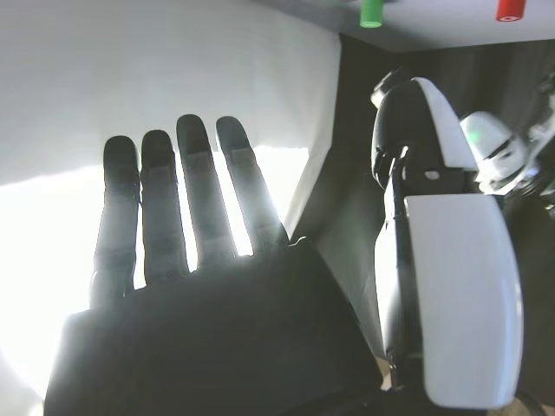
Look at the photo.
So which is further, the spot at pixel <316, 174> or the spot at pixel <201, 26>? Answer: the spot at pixel <316, 174>
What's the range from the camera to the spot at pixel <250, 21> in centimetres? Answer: roughly 41.6 centimetres
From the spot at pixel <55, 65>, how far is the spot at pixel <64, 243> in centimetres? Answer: roughly 21.2 centimetres
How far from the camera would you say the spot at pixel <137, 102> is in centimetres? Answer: roughly 34.5 centimetres
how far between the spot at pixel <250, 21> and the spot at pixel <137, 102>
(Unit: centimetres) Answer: roughly 22.1 centimetres
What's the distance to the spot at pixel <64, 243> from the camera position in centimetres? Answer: roughly 34.8 centimetres
